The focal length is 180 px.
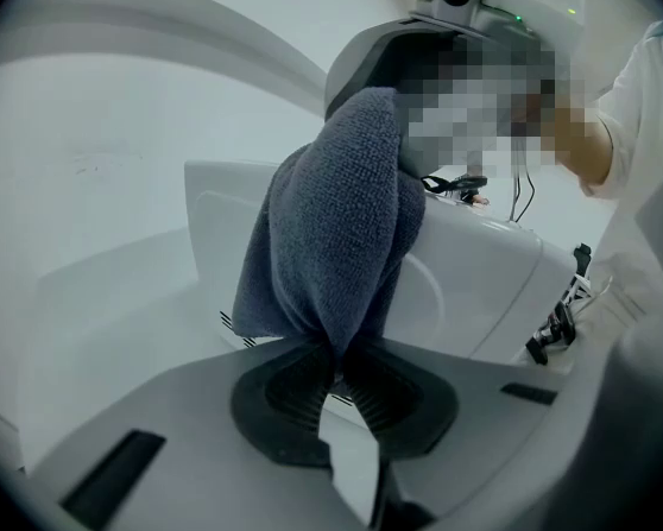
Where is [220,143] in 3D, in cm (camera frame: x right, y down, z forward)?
(-42.0, -44.7, 51.7)

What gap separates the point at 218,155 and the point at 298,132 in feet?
1.548

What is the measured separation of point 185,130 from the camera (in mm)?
393

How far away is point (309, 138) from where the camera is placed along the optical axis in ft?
2.893

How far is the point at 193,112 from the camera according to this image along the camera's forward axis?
377 mm

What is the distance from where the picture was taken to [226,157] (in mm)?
566

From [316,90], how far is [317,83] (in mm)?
67

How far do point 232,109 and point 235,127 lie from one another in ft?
0.234

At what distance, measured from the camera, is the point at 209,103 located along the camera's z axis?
0.404m

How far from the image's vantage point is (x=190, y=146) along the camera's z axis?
0.436 metres

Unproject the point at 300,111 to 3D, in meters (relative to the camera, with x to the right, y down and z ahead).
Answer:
(-0.170, -0.797, 0.729)

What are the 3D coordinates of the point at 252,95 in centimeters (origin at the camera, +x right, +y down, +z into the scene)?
(-32.7, -67.5, 50.4)

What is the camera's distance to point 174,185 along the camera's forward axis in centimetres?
45.3

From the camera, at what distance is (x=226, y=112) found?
1.535 ft

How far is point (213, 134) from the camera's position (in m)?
0.478
